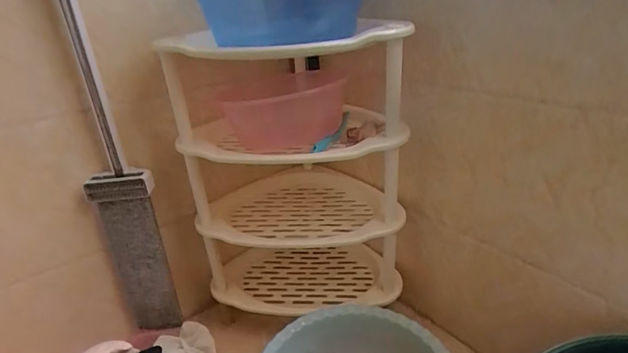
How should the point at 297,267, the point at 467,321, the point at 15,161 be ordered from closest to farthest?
the point at 15,161 < the point at 467,321 < the point at 297,267

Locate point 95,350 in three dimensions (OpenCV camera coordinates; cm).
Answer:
(-36.4, 29.1, 65.8)

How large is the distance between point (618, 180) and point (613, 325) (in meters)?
0.245

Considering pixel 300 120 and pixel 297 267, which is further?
pixel 297 267

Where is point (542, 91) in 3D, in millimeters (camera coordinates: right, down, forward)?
(362, -136, 627)

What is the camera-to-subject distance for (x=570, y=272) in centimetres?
67.8

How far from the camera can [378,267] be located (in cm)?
101.3

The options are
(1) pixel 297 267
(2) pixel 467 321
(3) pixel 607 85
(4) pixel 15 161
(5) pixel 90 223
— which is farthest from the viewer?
(1) pixel 297 267

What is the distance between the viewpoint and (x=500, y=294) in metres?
0.834

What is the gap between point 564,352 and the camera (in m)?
0.602

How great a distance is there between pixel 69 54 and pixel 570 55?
0.825 m

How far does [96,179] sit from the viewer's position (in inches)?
30.69

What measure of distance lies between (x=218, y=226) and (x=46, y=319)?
405mm

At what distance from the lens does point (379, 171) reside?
1041mm

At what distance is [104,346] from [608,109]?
2.841ft

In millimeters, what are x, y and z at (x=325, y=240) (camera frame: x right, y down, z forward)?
(25, 137, 852)

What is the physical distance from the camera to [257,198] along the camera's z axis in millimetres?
1038

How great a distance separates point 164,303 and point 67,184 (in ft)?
1.154

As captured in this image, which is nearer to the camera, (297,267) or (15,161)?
(15,161)

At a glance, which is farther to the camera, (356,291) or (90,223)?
(356,291)

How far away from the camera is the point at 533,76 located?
0.634 metres

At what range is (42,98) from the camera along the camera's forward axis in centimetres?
71.4

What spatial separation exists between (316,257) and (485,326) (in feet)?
1.492
